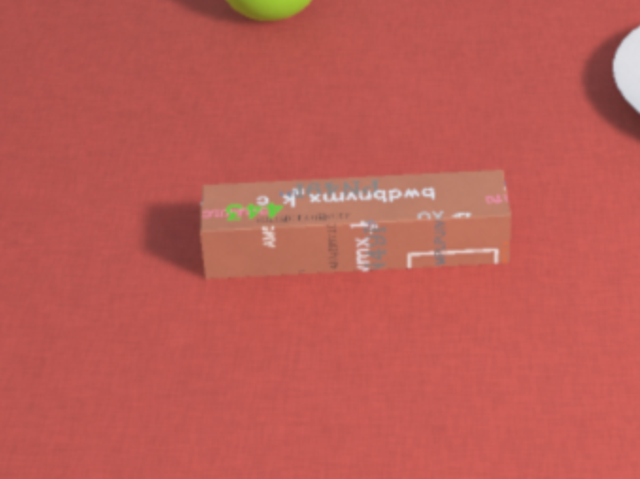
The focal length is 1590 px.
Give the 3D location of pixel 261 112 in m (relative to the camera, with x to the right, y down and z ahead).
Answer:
(-0.042, -0.091, 1.138)

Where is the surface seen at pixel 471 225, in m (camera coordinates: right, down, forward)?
(0.094, -0.009, 0.982)

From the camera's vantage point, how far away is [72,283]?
1008 millimetres

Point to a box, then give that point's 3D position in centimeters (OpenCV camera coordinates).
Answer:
(355, 223), at (2.2, -1.0, 97.9)

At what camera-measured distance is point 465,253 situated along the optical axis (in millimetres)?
998

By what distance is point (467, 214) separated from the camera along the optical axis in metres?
0.980

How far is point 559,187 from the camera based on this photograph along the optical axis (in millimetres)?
1060

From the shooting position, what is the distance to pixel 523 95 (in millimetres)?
1140

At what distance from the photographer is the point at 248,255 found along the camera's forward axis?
99.3cm

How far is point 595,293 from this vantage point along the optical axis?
3.217 ft

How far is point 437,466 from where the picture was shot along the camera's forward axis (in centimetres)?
88.1
